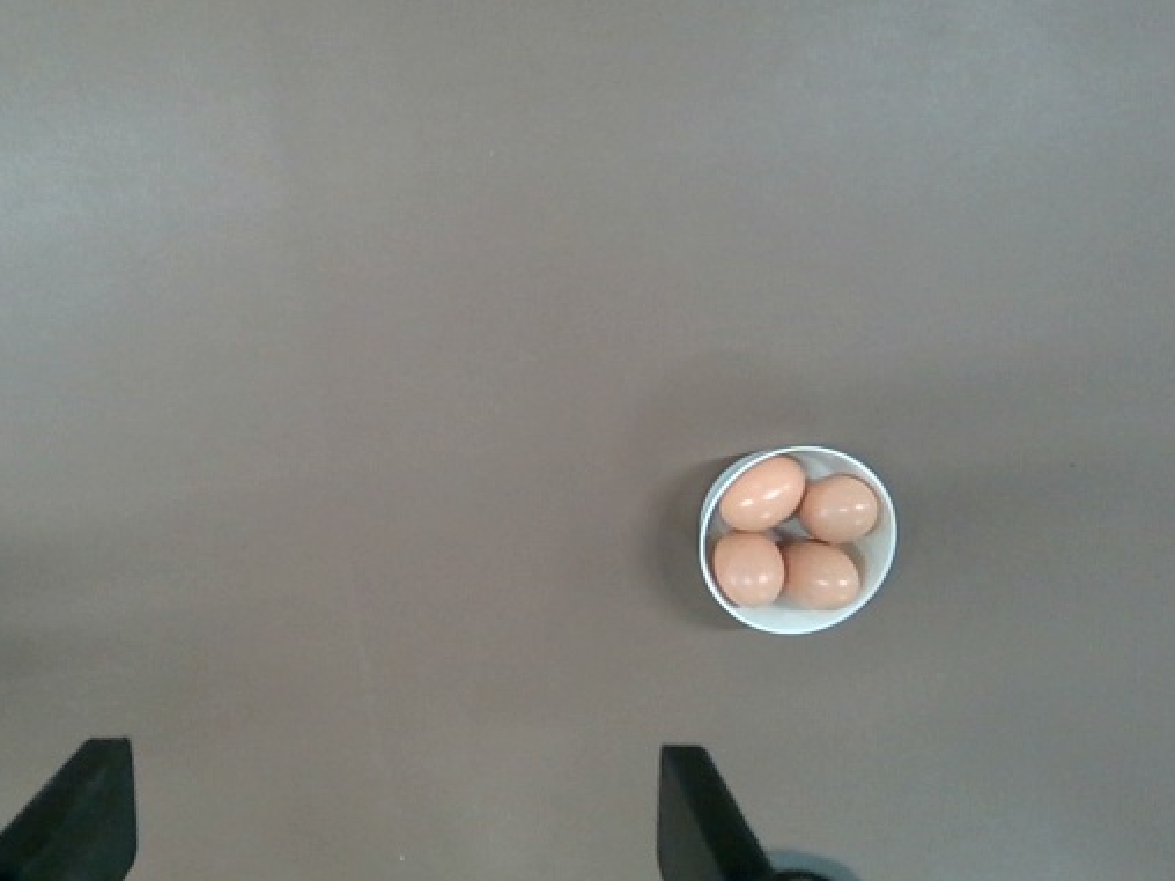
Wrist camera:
Input: Measure the egg at pixel (764, 493) for me, longest side. I need it in cm.
Output: I'd guess 5.6 centimetres.
Input: Estimate how far from the lens the egg at pixel (764, 493) is. I need it in cm.
Output: I'd estimate 53.0 centimetres.
Input: Find the distance between the white bowl and the camera. I need it in cm.
Output: Estimated at 54.3 centimetres.
Input: How wide does the hand have to open to take the white bowl? I need it in cm.
Output: It's about 11.6 centimetres across.
Input: In this image, is the egg at pixel (764, 493) narrower than 5.7 centimetres?
Output: yep
